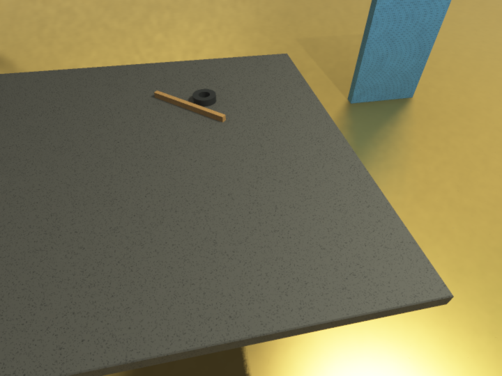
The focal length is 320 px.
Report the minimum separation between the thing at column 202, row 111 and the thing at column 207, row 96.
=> Roughly 0.7 in.
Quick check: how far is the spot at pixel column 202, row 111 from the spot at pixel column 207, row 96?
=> Roughly 3.5 in.
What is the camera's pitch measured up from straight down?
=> Roughly 45°.
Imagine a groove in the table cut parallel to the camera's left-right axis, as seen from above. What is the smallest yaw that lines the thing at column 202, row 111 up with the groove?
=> Roughly 32°.
